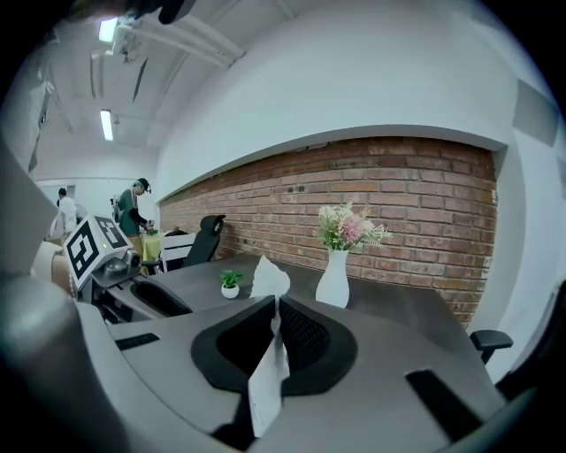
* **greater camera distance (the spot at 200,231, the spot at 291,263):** spot at 200,231
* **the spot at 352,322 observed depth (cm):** 6.1
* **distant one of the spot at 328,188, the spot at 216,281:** spot at 328,188
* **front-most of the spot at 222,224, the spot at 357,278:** spot at 357,278
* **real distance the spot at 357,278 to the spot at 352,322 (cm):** 64.7
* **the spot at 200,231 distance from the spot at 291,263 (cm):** 87.7
